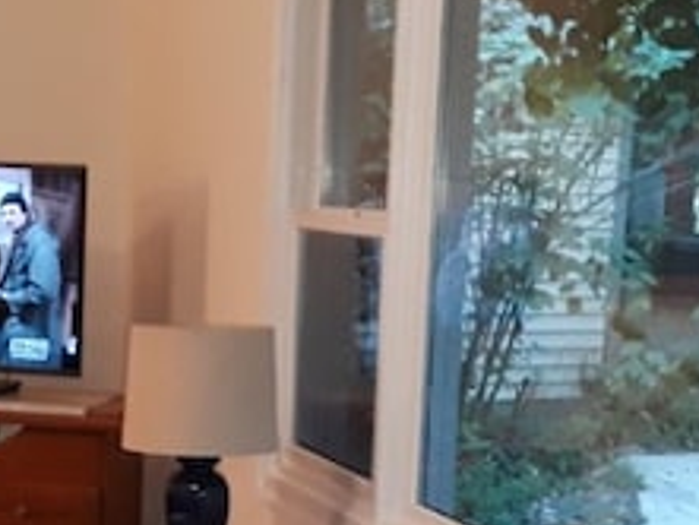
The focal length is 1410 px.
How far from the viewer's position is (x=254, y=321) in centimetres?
308

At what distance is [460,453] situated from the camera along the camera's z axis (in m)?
2.43

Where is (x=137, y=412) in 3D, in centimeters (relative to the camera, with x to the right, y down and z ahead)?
(-36, 26, 239)

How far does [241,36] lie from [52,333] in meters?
0.86

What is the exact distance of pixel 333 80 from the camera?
290cm

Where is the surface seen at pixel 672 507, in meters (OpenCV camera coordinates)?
(0.43, 0.33, 1.96)

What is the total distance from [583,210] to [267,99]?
1.03 meters

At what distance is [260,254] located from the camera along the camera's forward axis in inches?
120

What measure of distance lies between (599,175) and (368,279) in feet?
2.28

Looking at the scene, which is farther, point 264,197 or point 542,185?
point 264,197

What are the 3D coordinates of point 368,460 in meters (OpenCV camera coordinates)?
(0.03, 0.38, 2.73)

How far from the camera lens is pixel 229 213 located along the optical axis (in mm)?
3253

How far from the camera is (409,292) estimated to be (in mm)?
2453

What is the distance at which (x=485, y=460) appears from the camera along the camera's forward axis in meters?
2.38

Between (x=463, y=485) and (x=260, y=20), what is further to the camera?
(x=260, y=20)

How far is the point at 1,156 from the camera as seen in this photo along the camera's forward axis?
13.0 feet

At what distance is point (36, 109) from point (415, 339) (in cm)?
192

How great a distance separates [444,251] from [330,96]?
593mm

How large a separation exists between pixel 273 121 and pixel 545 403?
1010 mm

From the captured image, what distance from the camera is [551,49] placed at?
2.25 meters
